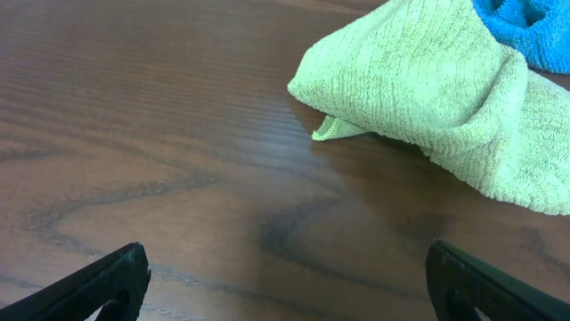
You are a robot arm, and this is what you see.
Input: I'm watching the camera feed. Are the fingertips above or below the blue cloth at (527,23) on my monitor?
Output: below
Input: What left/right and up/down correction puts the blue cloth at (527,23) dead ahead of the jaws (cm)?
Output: 20.7 cm to the right / 7.5 cm up
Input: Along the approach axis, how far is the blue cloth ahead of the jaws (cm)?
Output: approximately 19.9 cm
